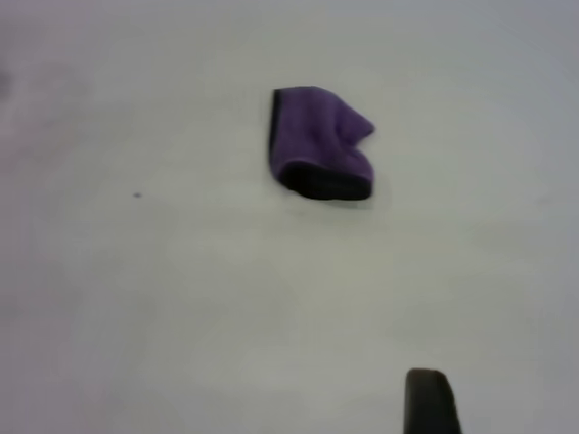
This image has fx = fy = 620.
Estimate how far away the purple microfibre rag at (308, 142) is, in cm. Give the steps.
Actual size ≈ 8.3 cm
Edges: (269, 142), (357, 144)
Apparent size = √((357 - 269)² + (144 - 142)²) = 88 px
Distance = focal length · actual size / apparent size = 620 · 8.3 / 88 = 58.5 cm
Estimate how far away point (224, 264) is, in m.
0.530
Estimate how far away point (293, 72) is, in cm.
64.2
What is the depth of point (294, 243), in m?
0.540
